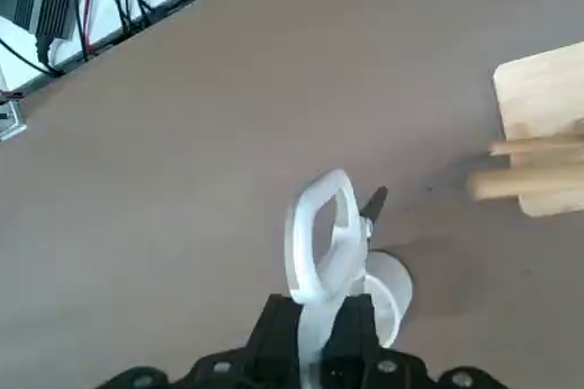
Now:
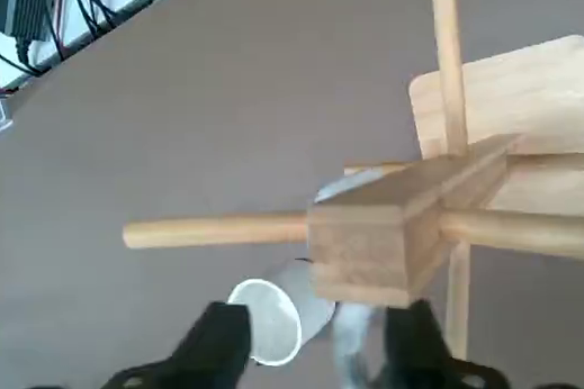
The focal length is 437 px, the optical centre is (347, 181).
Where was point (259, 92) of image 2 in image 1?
[324, 85]
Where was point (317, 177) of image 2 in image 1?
[390, 167]
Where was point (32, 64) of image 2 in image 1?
[51, 64]
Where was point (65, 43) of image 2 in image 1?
[91, 41]
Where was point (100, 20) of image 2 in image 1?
[135, 16]
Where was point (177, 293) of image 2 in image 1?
[228, 296]
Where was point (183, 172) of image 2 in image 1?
[237, 170]
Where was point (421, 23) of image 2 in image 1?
[501, 12]
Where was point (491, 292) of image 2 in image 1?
[575, 269]
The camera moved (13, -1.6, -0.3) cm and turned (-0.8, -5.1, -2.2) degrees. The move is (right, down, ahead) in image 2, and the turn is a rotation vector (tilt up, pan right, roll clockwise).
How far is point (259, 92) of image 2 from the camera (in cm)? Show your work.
Same point in image 1: (324, 85)
Lens distortion: small
Without the rotation = (324, 85) rotated by (0.8, 5.1, 2.2) degrees = (367, 79)
Disparity in x = 367 - 259 = 108 px
Pixels from centre = 367 - 347 = 20 px
Depth = (focal length * move right - pixels from centre * move ahead) / disparity = (437 * 13 - 20 * (-0.3)) / 108 = (5681 - (-6)) / 108 = 5687 / 108 = 52.7 cm
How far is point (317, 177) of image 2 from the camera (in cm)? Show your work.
Same point in image 1: (390, 167)
Lens distortion: small
Without the rotation = (390, 167) rotated by (0.8, 5.1, 2.2) degrees = (430, 163)
Disparity in x = 430 - 317 = 113 px
Pixels from centre = 430 - 347 = 83 px
Depth = (focal length * move right - pixels from centre * move ahead) / disparity = (437 * 13 - 83 * (-0.3)) / 113 = (5681 - (-24.9)) / 113 = 5705.9 / 113 = 50.5 cm
